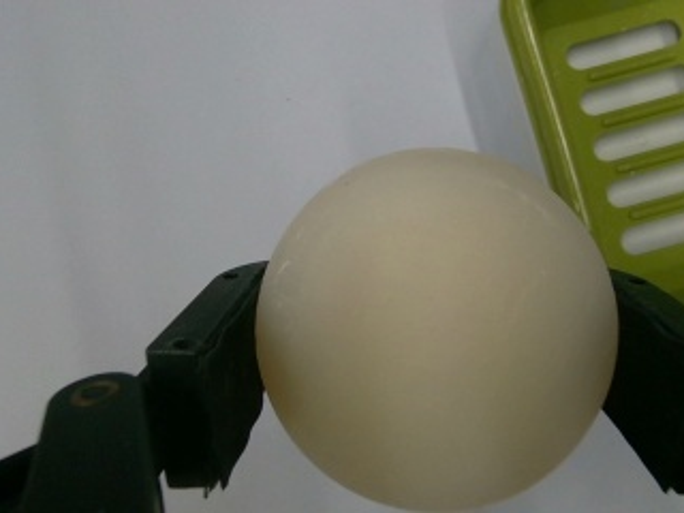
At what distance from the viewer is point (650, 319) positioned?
2.81 inches

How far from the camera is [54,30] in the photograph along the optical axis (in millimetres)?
191

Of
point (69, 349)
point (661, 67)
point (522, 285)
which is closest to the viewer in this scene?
point (522, 285)

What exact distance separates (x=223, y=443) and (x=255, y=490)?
0.118m

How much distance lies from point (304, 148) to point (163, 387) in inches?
4.94

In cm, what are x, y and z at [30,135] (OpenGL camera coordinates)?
(-12.1, 4.7, -19.1)

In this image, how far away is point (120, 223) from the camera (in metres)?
0.185

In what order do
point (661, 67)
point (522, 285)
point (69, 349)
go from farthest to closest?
1. point (69, 349)
2. point (661, 67)
3. point (522, 285)

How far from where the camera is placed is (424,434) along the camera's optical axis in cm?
7.3

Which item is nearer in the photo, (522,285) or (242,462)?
(522,285)

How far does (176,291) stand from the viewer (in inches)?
7.13

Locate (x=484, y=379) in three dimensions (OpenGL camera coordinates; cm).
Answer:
(2.2, -1.9, -7.1)

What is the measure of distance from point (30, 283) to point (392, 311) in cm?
17.2

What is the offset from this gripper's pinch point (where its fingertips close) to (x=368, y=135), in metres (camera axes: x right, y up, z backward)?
(-0.008, 0.054, -0.064)

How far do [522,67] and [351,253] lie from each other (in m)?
0.101

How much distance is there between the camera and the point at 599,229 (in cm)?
15.7

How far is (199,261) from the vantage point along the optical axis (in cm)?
18.1

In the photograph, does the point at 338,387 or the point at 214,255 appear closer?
the point at 338,387

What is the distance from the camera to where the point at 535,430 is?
0.238 ft

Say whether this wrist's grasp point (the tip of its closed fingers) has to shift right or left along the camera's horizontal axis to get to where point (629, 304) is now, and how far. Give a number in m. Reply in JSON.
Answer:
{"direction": "right", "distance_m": 0.032}

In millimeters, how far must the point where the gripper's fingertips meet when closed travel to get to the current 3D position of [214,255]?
96

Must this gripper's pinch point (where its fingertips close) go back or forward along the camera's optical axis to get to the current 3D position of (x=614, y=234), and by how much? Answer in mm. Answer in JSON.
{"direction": "forward", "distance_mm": 45}

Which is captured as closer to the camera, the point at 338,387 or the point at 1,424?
the point at 338,387

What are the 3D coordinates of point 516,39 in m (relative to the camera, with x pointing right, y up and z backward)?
(0.054, 0.067, -0.138)

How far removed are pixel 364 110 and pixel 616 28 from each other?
9.5 cm

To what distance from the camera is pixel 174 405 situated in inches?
2.70

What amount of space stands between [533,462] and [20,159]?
0.208 meters
